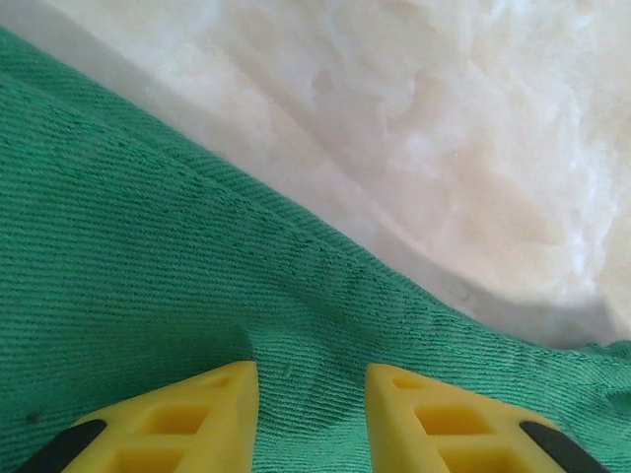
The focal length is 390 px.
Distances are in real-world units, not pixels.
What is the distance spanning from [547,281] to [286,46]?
12.0 cm

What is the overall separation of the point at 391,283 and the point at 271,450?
52mm

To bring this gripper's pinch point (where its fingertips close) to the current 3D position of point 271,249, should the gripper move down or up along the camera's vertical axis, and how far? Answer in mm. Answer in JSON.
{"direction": "up", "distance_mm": 32}

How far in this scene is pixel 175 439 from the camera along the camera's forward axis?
59 mm

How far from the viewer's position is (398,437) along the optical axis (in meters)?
0.06

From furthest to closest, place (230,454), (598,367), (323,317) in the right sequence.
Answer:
(598,367)
(323,317)
(230,454)

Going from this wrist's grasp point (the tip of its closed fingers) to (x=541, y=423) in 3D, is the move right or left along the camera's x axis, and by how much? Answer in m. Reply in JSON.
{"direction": "right", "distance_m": 0.038}

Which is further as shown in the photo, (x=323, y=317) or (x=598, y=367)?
(x=598, y=367)

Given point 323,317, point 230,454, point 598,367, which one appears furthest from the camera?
point 598,367

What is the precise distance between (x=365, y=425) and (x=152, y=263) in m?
0.07

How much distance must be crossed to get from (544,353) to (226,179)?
0.11 m

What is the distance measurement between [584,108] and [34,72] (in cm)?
16.4

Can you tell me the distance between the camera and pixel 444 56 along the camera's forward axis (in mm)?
115

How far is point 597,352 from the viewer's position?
136 millimetres

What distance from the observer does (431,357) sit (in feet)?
0.36

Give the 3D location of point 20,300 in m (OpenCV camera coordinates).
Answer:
(-0.055, 0.012, 0.073)

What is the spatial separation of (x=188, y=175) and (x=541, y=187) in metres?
0.12

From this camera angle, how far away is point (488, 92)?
121mm

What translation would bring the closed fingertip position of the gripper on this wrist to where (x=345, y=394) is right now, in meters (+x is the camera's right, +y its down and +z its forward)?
(0.009, 0.006, 0.007)

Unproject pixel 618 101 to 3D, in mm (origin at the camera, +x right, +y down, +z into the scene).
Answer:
(114, -51, 141)

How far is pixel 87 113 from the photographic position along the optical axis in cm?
7.7

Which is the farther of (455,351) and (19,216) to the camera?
(455,351)

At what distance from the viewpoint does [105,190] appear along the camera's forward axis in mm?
78

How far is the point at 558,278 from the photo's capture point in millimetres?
141

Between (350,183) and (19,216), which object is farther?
(350,183)

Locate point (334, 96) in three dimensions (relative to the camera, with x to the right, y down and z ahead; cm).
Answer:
(0.7, -3.9, 10.5)

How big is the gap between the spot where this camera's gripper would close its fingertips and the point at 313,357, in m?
0.006
